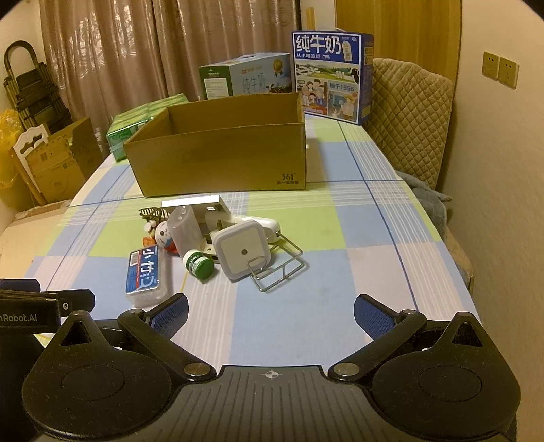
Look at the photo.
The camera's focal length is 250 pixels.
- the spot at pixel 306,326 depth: 270 mm.
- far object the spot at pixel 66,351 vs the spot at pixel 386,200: The spot at pixel 386,200.
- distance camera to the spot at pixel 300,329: 268 mm.
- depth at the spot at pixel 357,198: 427 mm.
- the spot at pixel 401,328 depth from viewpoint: 74 mm.
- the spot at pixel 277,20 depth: 1139 mm.
